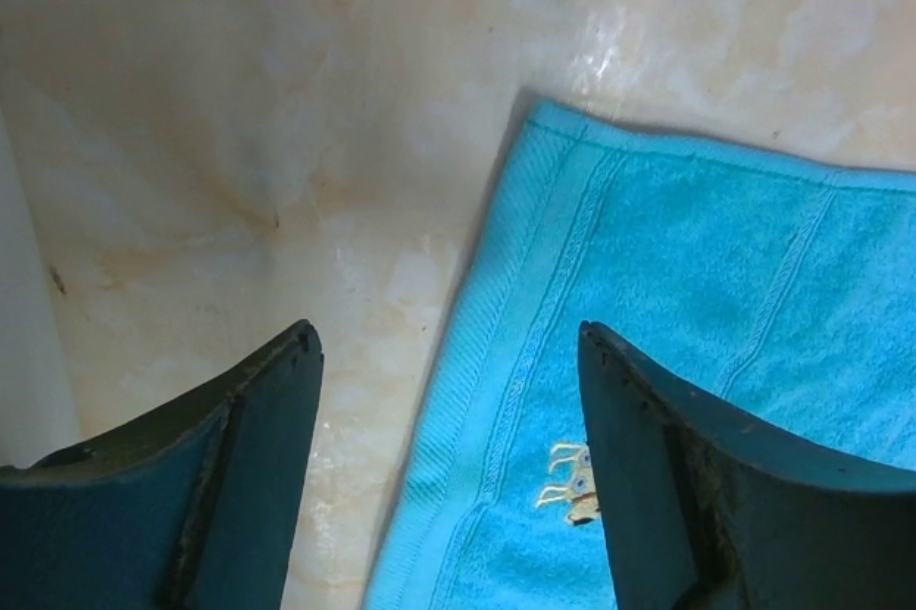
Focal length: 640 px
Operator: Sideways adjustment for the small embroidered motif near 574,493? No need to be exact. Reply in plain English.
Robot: It comes to 45 mm right.
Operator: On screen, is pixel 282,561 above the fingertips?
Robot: No.
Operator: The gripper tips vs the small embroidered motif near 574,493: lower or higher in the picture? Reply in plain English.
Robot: In the picture, the gripper tips appear higher than the small embroidered motif near 574,493.
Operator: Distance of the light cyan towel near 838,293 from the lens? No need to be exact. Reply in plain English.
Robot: Close to 202 mm.
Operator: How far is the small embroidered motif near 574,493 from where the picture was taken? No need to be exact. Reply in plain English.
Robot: About 225 mm.
